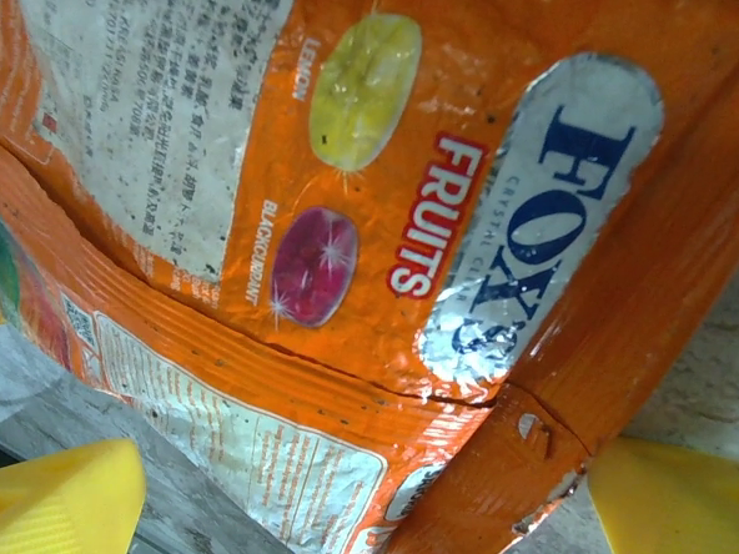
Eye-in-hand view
Q1. depth of the surface at (670, 387)
A. 8.1 cm B. 14.7 cm
A1. A. 8.1 cm

Q2. Give me the depth of the surface at (461, 346).
A. 6.6 cm B. 14.3 cm C. 9.7 cm D. 4.5 cm
A2. A. 6.6 cm

Q3. Which is farther away in this picture, the surface at (282, 510) or the surface at (302, 237)?
A. the surface at (282, 510) B. the surface at (302, 237)
A3. A. the surface at (282, 510)

Q4. Please give distance of the surface at (461, 346) from the surface at (659, 353).
A4. 2.4 cm.

Q5. Range to the surface at (659, 353)?
A. 2.8 cm B. 6.1 cm
A5. B. 6.1 cm

Q6. How far is it from the surface at (112, 404) over to the surface at (74, 53)?
A. 32.8 cm B. 16.4 cm
A6. B. 16.4 cm

Q7. What is the depth value of the surface at (112, 404)?
A. 9.1 cm B. 19.8 cm
A7. B. 19.8 cm

Q8. Kindly provide the distance between the surface at (302, 237) and the surface at (282, 510).
A. 4.1 cm B. 9.7 cm C. 2.7 cm D. 6.3 cm
A8. D. 6.3 cm

